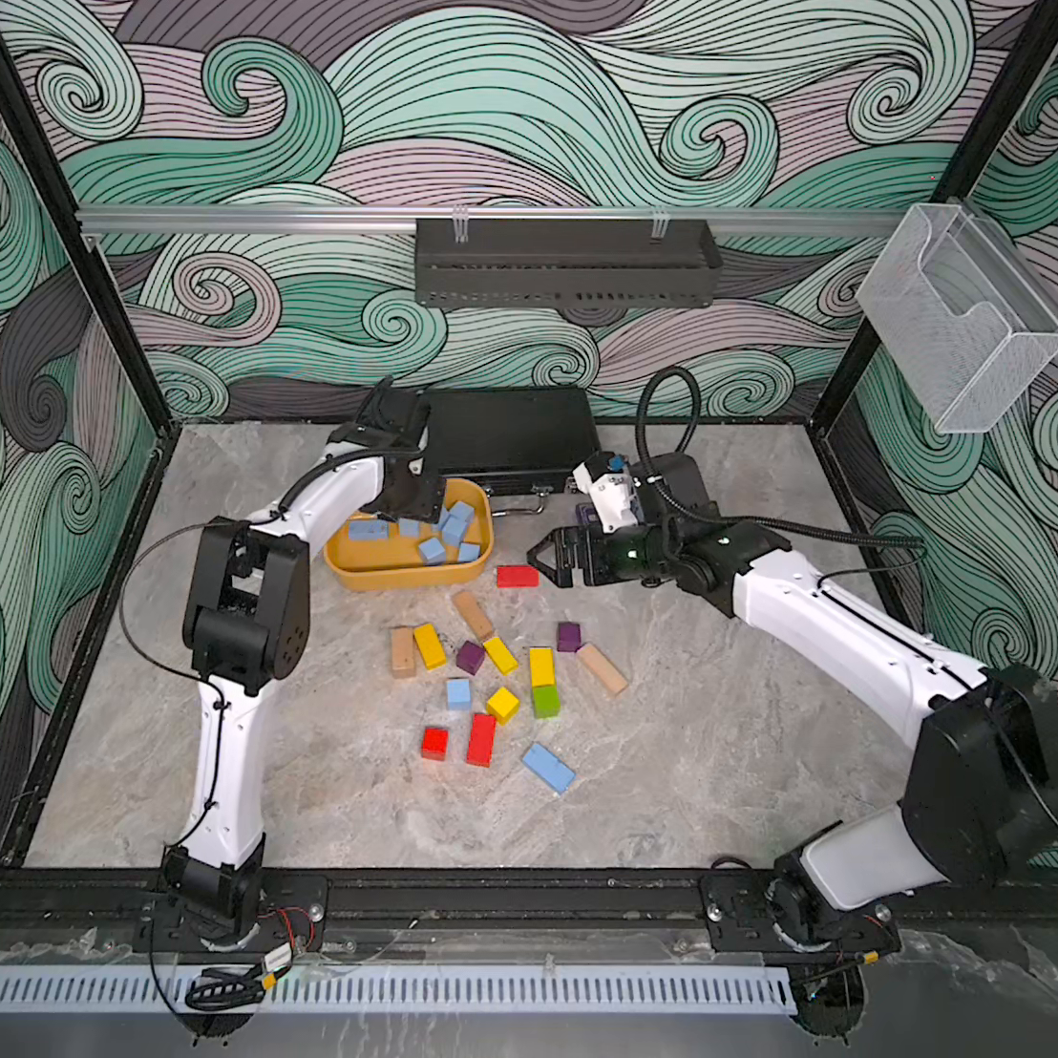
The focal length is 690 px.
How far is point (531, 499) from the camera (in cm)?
111.8
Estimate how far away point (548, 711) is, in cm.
89.2
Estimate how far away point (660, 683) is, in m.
0.926
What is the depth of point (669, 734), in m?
0.881
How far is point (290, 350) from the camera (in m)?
1.172
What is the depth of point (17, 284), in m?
0.885
